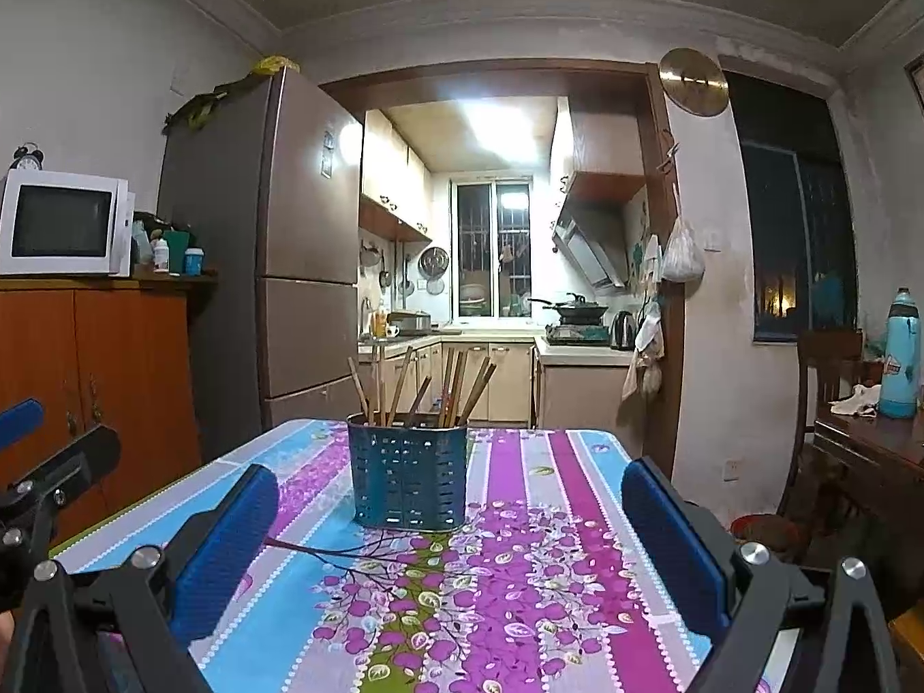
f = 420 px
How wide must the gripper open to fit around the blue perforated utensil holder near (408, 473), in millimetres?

142 millimetres

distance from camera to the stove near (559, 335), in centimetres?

242.9 centimetres

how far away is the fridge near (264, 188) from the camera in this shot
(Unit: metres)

1.069 metres

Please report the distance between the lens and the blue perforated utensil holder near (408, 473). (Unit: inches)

19.1 inches

